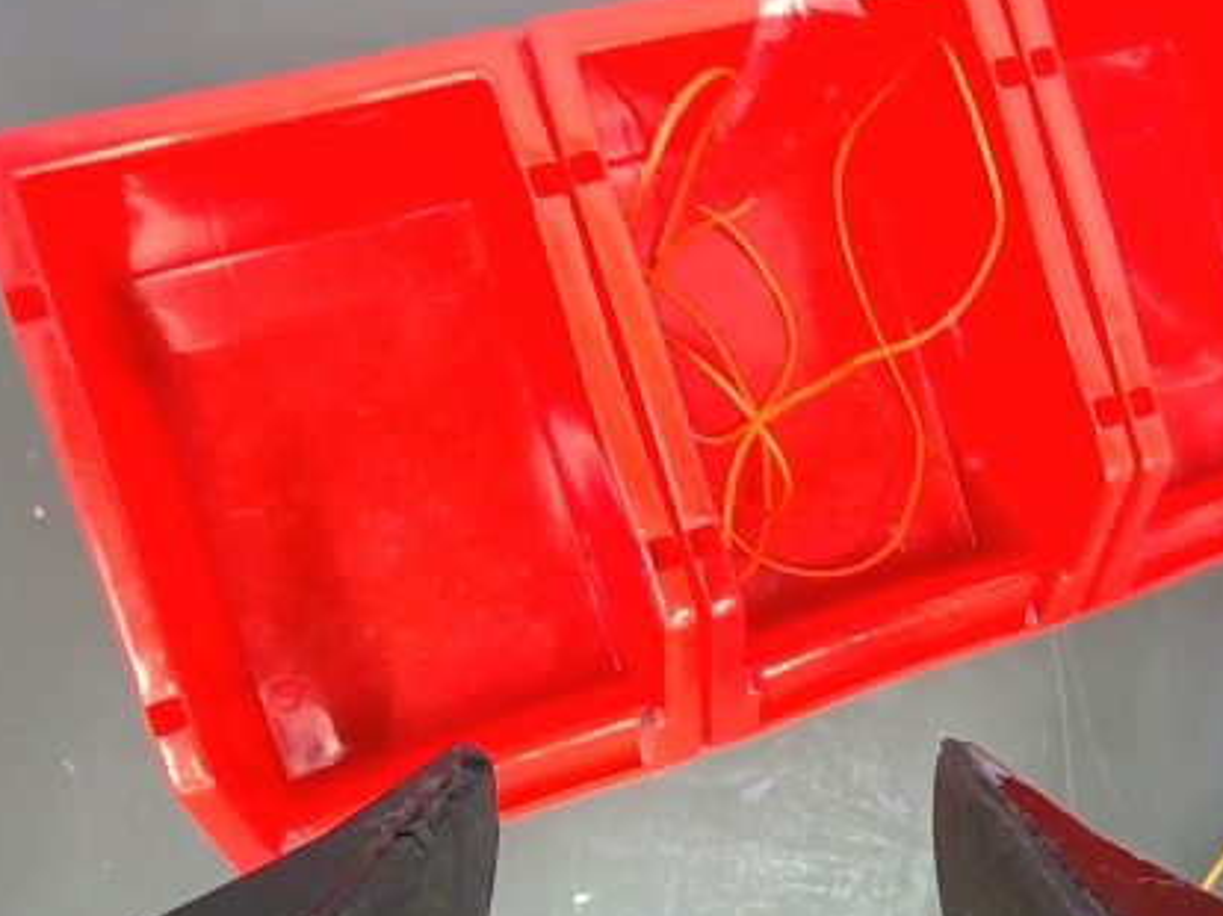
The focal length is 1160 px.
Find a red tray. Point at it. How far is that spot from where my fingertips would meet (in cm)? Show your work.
Where the fingertips would meet: pixel (710, 774), depth ≈ 14.9 cm
Red tray: pixel (305, 311), depth ≈ 32.2 cm
Ahead = object depth - fingertip depth = 32.2 - 14.9 = 17.3 cm
Right of the fingertips ≈ -11.2 cm
Down from the fingertips ≈ -10.7 cm
Straight-line distance = √(ahead² + right² + down²) = √(17.3² + (-11.2)² + (-10.7)²) = 23.2 cm
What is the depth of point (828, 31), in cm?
28.3
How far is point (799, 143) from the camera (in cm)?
35.2
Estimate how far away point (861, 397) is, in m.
0.36
